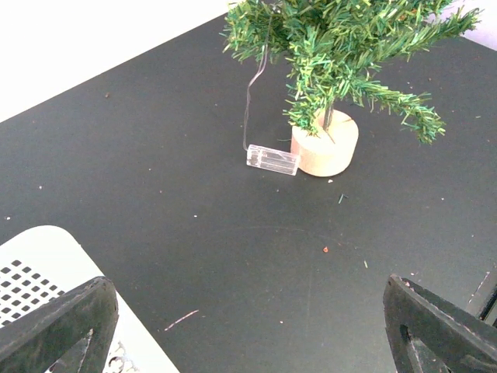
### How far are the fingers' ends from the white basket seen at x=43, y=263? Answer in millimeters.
311 millimeters

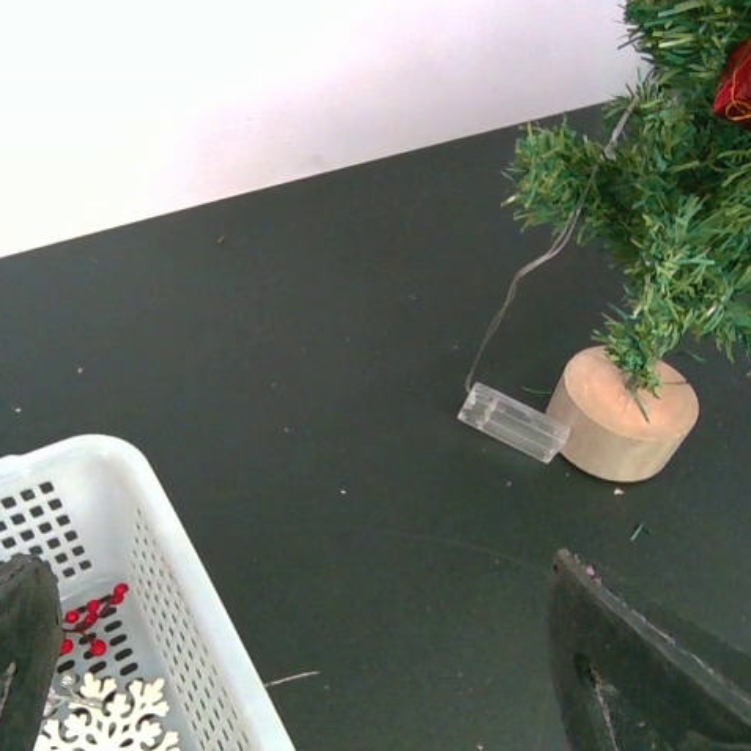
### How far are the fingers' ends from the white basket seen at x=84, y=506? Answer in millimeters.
292 millimeters

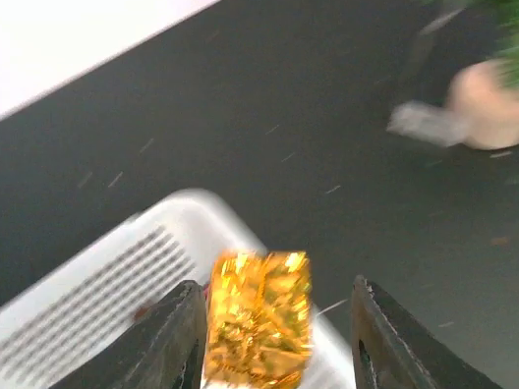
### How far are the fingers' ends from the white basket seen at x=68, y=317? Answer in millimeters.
306 millimeters

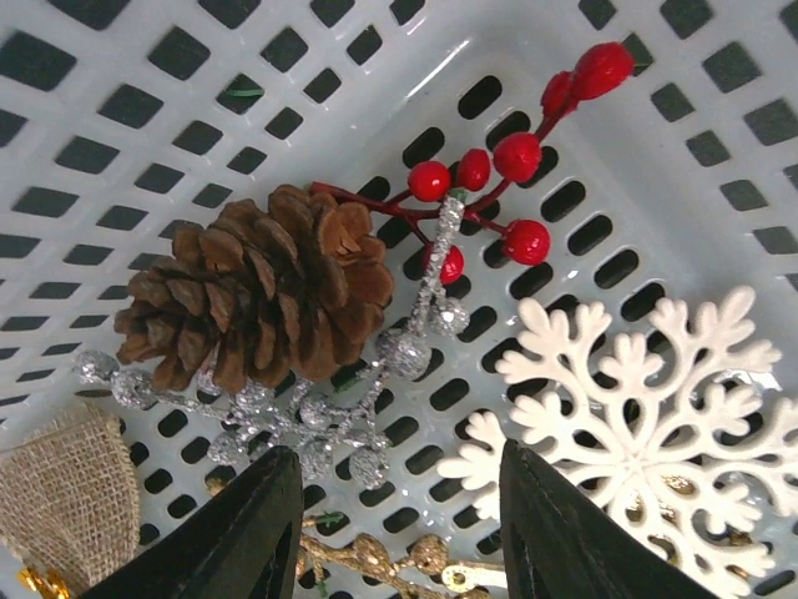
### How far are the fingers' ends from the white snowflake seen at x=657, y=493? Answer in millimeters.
61 millimeters

